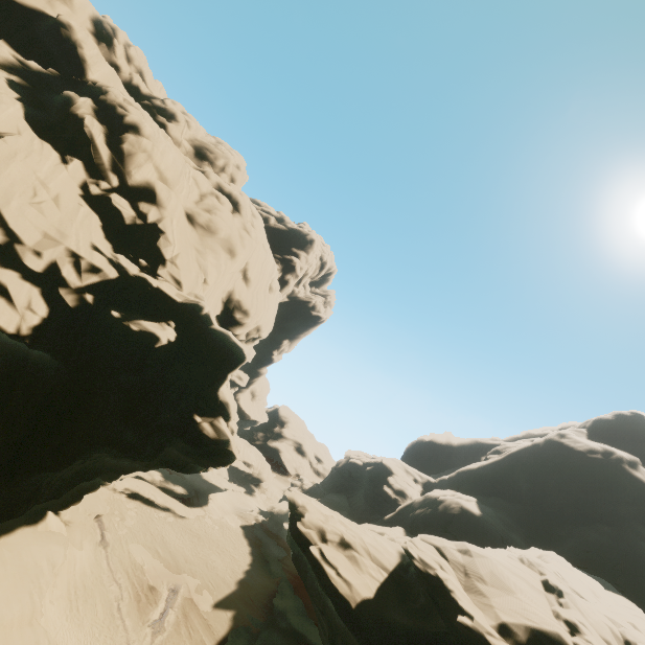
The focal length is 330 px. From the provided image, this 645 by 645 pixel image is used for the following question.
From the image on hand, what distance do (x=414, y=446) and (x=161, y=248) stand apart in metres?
75.5

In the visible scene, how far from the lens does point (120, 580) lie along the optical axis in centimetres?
3001

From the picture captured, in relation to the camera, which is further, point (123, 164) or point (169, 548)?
point (169, 548)

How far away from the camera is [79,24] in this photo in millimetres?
31087

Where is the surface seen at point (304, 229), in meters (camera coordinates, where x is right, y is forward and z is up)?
(-2.87, 54.22, 15.03)

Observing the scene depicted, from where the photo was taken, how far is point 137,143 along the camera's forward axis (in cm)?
2224

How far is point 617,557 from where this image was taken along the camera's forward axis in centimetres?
3531

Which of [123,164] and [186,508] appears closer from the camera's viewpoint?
[123,164]

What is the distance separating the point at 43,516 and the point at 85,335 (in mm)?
24558

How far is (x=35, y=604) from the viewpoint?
69.3ft

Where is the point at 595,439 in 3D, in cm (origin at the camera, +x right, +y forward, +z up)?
(4154, 5073, -1784)

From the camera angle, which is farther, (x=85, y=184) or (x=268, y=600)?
(x=268, y=600)

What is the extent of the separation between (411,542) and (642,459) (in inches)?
1991

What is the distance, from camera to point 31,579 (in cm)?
2237

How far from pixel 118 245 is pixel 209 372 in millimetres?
8711

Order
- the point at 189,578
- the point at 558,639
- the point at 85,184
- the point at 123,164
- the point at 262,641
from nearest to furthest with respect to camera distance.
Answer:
the point at 558,639
the point at 85,184
the point at 123,164
the point at 262,641
the point at 189,578

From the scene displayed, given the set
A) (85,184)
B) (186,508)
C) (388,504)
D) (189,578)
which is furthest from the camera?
(388,504)

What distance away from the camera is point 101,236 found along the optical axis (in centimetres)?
1740

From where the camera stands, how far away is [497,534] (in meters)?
38.4

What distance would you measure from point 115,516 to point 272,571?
19100 mm

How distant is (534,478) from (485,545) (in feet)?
48.6

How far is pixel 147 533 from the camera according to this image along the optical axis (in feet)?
120

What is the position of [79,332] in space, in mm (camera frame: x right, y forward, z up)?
(-10184, 14059, -443)
